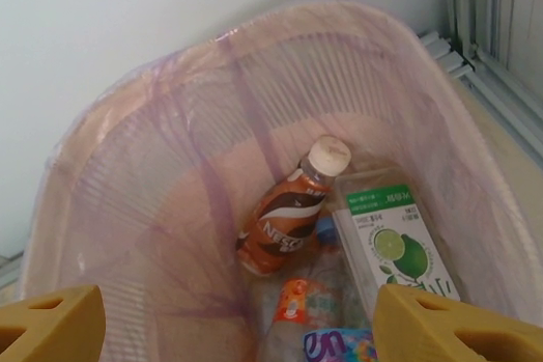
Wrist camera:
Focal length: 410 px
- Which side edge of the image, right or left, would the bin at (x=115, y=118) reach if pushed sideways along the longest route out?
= right
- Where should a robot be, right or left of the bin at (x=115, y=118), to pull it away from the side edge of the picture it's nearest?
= right
